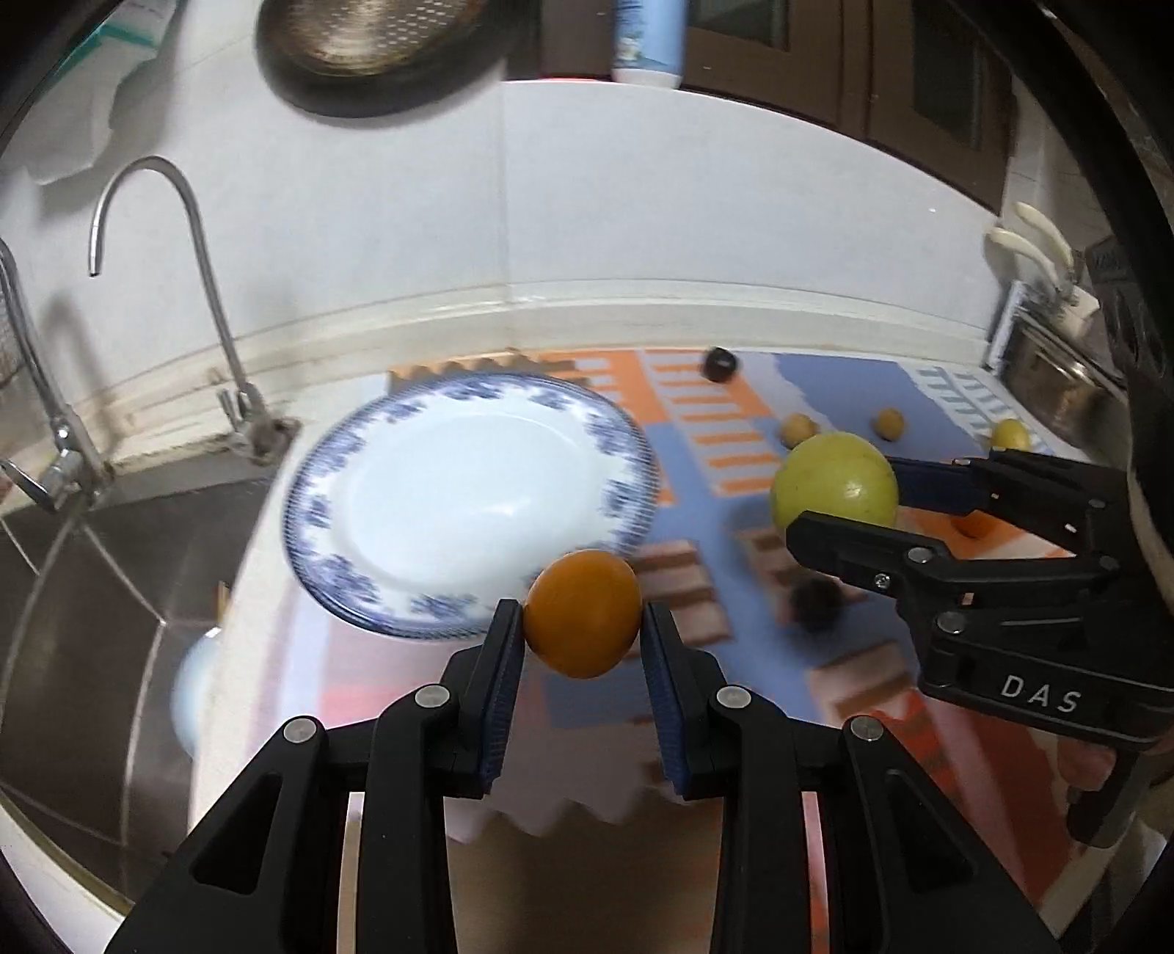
As the camera sees it, getting the small orange near 580,617 to the green fruit near 837,475 takes a move of 8.6 centimetres right, 3.8 centimetres up and 2.3 centimetres forward.
If the robot picked up the green fruit near 837,475, it would carry it to the blue-patterned plate near 434,505 by moving it to the left in the frame.
toward the green fruit near 837,475, the camera-relative depth direction for the blue-patterned plate near 434,505: closer
